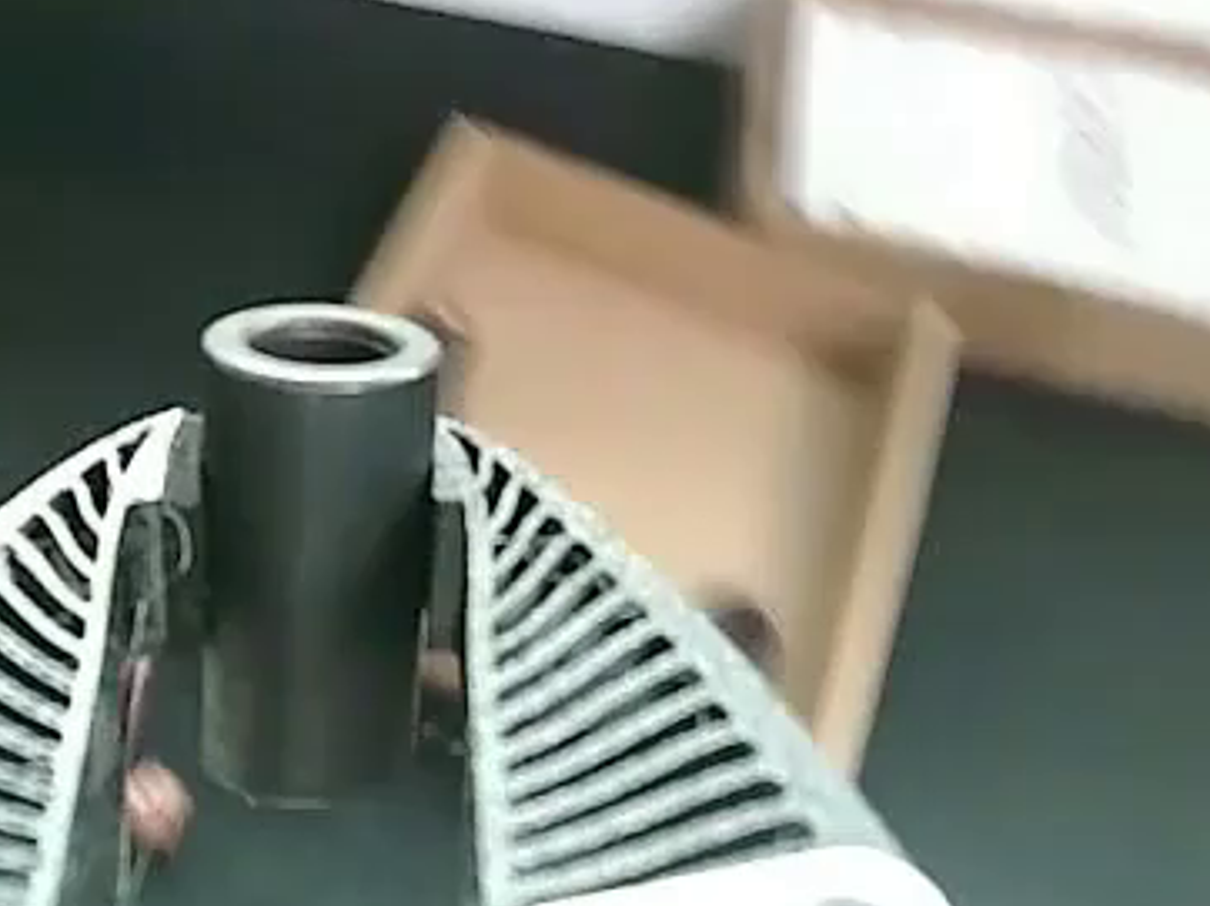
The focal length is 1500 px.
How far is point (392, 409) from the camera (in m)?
0.123
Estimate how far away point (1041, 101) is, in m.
0.498
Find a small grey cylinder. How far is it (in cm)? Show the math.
Position in the image: (325, 392)
Edge pixels: (307, 801), (323, 306)
Size in the image = sqrt((323 - 307)^2 + (801 - 306)^2) = 495 px
Real size: about 4.3 cm
Distance from the camera = focal length * real size / size in the image = 1500 * 4.3 / 495 = 13.0 cm
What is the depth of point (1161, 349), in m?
0.467
